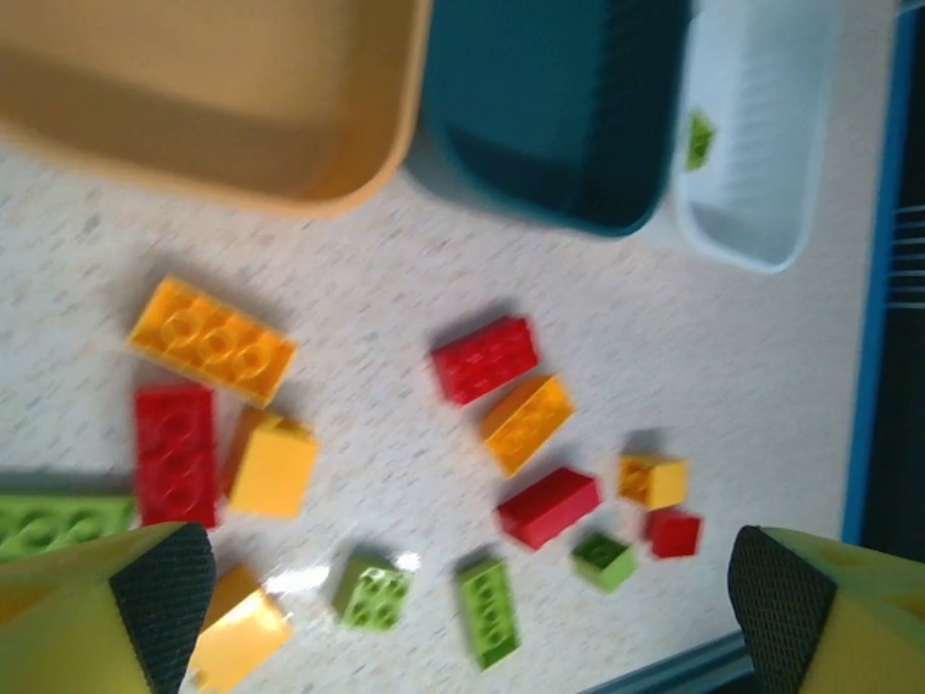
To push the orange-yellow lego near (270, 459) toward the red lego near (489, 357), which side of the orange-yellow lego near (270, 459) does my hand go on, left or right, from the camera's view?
left
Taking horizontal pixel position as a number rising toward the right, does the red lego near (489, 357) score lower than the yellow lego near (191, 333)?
no
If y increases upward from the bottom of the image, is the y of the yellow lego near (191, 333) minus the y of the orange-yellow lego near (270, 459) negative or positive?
positive
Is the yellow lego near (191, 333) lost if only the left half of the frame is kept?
no
